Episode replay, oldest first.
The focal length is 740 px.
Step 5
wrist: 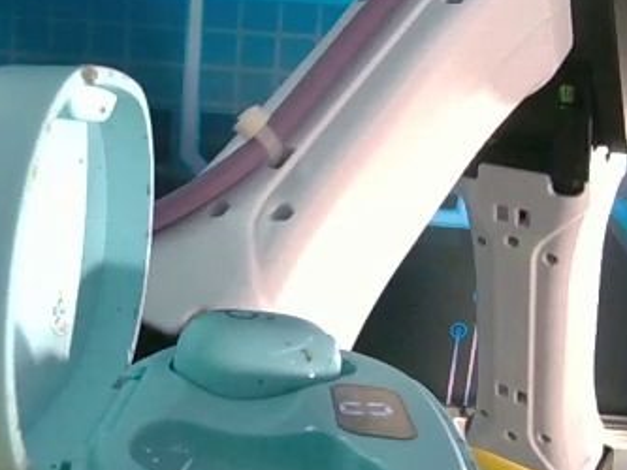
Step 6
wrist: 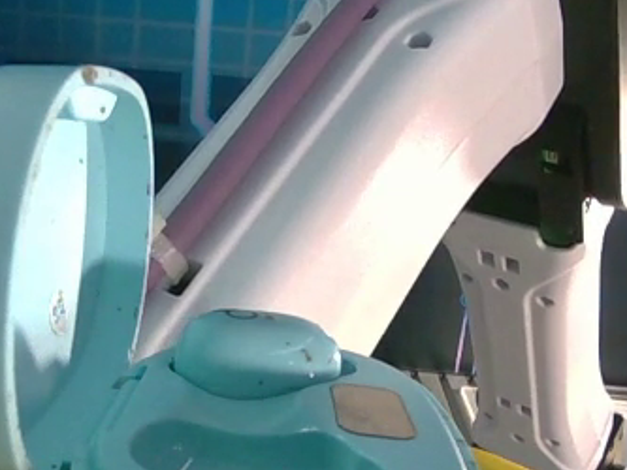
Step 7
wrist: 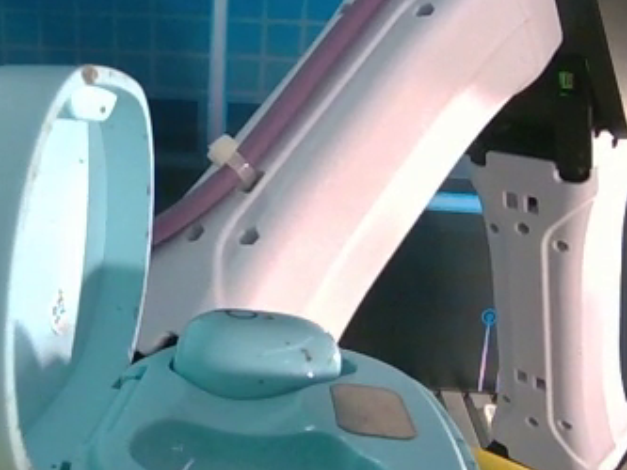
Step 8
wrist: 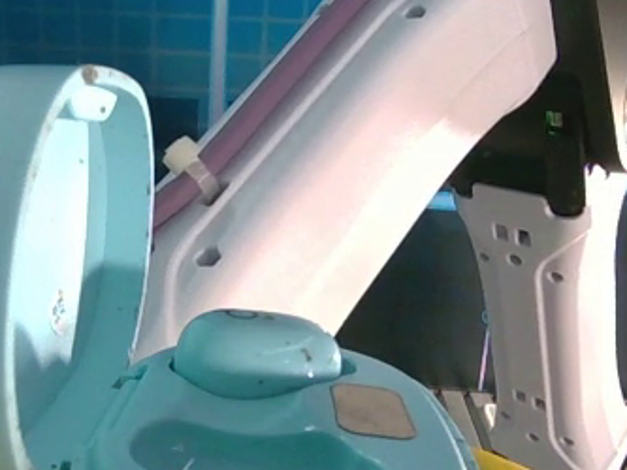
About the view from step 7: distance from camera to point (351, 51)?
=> 0.234m
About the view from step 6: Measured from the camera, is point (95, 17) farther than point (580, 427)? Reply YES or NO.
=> YES
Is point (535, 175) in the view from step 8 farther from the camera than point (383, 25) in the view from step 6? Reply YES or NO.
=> YES
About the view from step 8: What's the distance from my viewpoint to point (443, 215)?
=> 0.748m
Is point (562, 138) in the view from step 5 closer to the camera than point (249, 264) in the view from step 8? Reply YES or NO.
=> NO
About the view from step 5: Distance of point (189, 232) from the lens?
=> 0.196m
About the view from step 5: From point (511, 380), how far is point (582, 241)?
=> 0.089m
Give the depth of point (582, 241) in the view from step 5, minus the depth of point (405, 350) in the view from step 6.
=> -0.468m
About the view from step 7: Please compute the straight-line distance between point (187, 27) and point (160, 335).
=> 0.560m
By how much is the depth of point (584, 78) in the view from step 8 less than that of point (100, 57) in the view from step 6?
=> 0.448m
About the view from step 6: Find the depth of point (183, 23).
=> 0.690m
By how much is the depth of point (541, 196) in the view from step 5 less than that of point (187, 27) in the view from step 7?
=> 0.378m
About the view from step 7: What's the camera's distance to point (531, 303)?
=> 0.356m
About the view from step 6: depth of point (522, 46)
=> 0.189m
